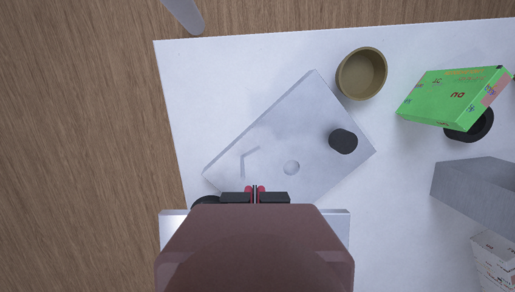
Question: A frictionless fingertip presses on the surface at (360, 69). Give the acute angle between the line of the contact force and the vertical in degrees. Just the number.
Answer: 0

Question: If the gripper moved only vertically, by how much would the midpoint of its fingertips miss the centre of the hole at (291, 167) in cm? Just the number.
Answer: 6

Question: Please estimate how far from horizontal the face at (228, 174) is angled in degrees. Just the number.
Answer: 0

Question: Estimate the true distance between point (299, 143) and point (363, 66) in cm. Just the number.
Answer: 13

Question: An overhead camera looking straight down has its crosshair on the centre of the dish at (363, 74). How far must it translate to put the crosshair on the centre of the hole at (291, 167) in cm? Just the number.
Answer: 14

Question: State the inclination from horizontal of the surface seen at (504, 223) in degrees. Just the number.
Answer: 90

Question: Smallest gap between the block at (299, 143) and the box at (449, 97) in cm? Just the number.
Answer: 6

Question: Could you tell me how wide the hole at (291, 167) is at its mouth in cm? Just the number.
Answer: 2

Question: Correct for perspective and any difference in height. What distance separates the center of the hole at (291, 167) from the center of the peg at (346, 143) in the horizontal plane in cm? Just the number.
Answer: 7

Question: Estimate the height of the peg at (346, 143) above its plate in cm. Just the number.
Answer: 2

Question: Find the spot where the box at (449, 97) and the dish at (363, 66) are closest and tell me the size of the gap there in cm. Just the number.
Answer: 5

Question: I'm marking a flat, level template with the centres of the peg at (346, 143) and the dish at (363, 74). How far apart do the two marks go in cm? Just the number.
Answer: 8

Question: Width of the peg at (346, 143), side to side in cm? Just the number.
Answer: 3

